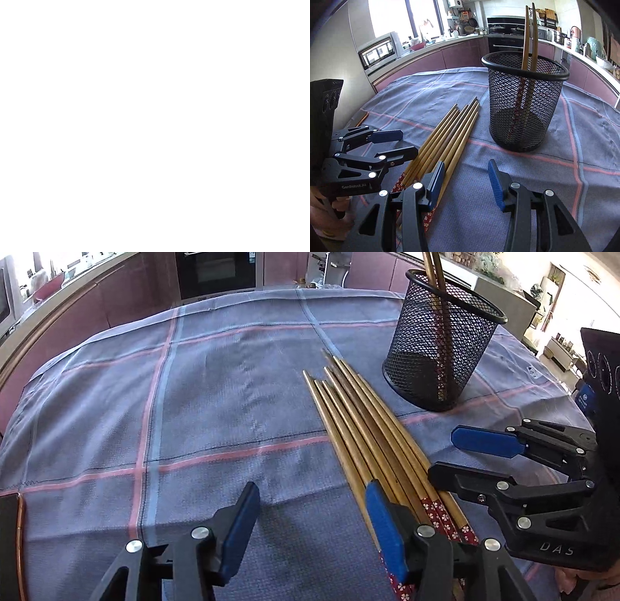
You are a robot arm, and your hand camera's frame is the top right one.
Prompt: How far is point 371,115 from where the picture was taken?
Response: 26.5 centimeters.

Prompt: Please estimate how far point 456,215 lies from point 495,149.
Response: 8.8 centimeters.

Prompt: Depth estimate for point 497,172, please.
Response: 9.1 centimeters.

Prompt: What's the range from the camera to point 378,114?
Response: 25.5 centimeters.

